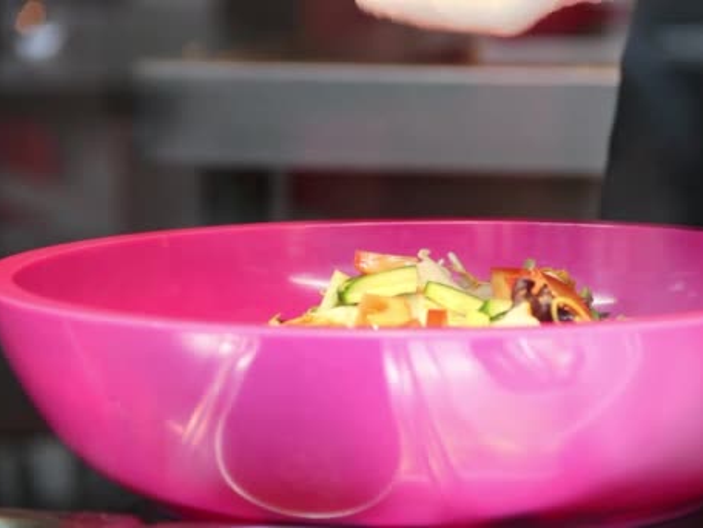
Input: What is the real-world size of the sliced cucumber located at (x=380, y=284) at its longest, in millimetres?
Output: ~35 mm.
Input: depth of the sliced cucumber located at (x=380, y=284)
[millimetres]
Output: ~918 mm.
